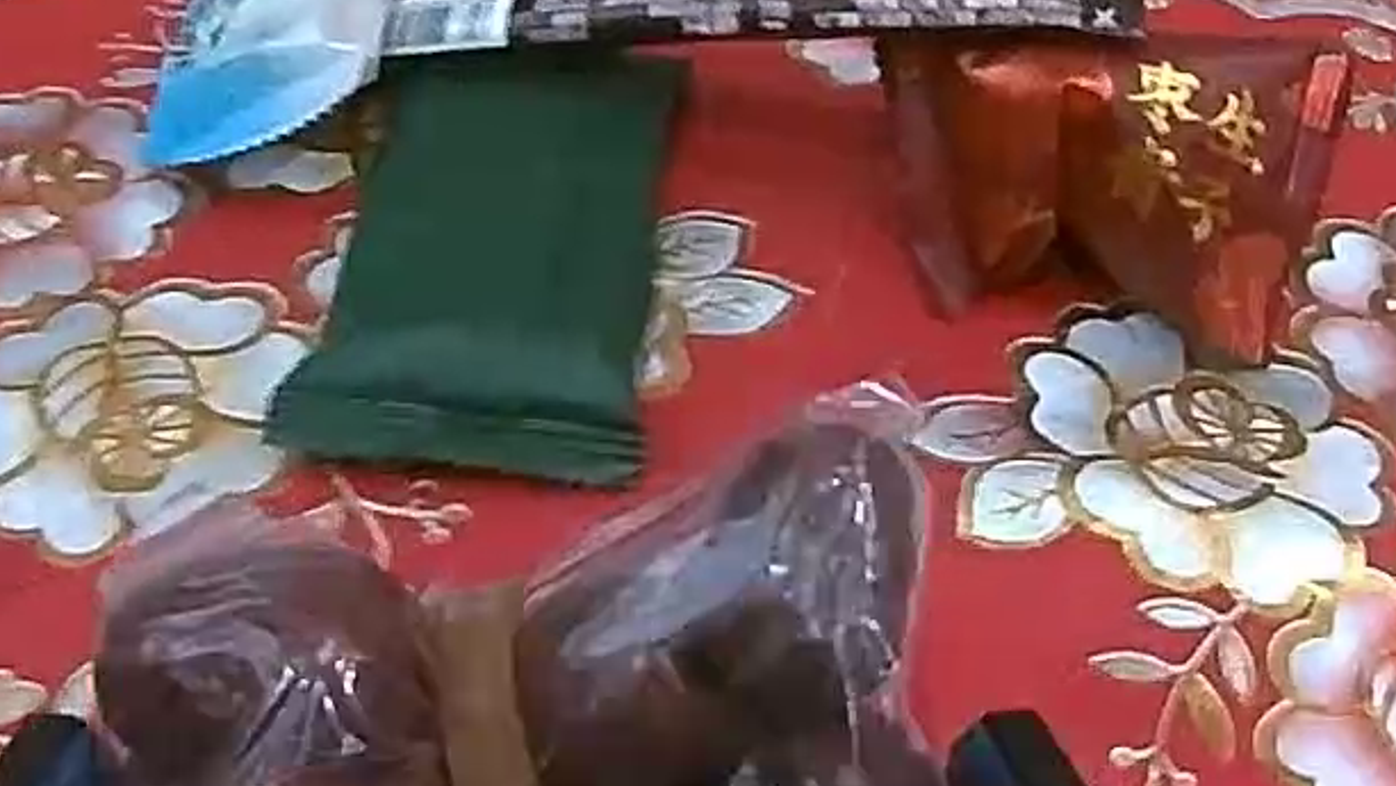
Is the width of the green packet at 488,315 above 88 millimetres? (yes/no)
No.
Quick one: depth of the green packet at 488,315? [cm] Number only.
20.6
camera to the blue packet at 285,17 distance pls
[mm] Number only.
229
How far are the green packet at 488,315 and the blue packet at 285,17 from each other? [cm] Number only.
6.6
